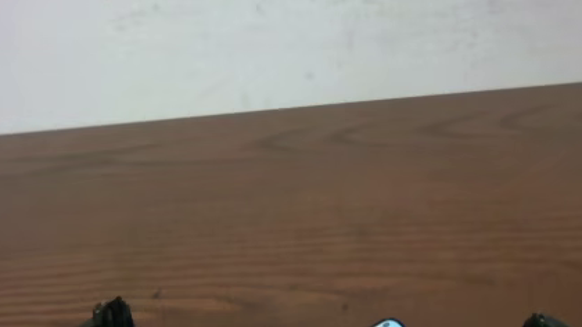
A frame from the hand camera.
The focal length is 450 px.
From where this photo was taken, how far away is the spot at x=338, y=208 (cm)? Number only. 40.9
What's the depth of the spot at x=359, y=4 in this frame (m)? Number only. 0.558
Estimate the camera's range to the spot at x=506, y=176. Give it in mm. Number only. 426
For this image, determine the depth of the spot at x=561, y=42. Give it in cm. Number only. 58.2
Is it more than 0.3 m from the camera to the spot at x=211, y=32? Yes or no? yes
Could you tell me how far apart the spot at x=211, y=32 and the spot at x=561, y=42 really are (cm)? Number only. 46.3
